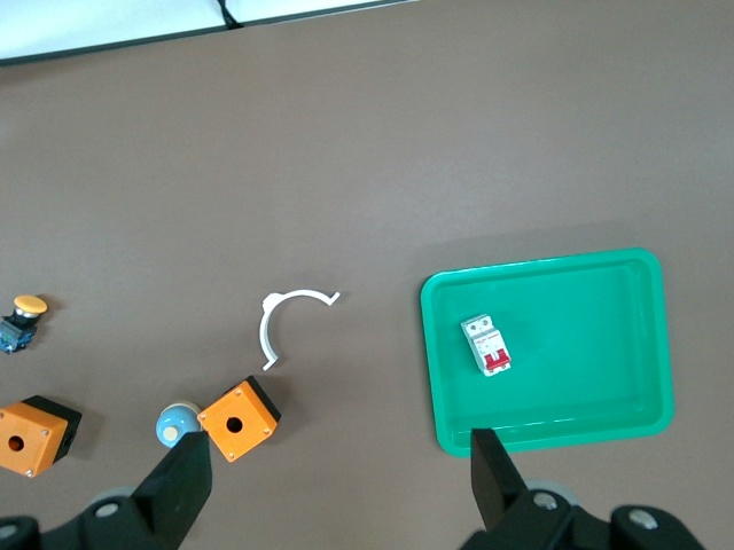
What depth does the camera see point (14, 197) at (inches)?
About 25.4 inches.

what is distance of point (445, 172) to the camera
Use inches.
Close to 24.8 inches.

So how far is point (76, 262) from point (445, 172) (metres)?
Roughly 0.556 metres in a straight line.

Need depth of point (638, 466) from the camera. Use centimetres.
Estimated at 64.8 centimetres.

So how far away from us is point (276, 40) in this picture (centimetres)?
Roughly 62.6 centimetres.

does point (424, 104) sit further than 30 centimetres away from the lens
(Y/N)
Y

